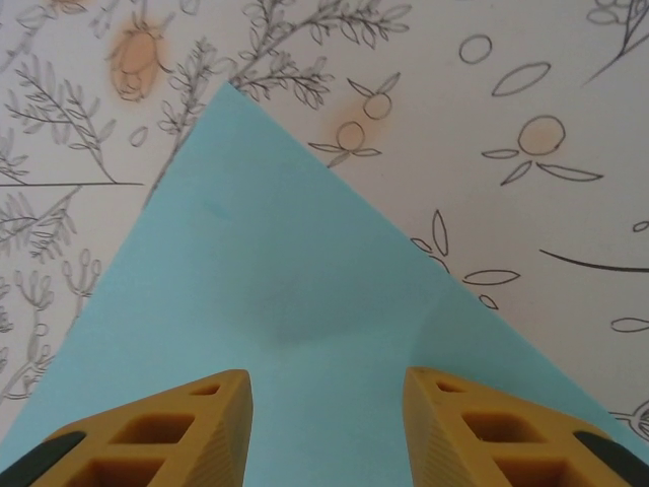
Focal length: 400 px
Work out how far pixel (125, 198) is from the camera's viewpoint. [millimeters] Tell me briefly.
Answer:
Around 118mm.
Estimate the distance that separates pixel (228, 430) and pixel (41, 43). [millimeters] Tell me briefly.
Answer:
That's roughly 129mm.
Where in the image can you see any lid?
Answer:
I'd need a view that shows the lid, and this one doesn't.
